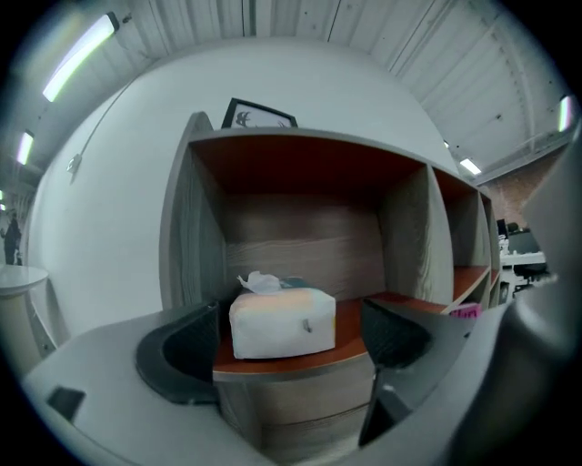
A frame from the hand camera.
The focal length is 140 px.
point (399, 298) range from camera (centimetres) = 18.8
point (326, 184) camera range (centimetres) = 21.7
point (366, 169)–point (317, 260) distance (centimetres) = 16.4
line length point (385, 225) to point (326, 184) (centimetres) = 15.0
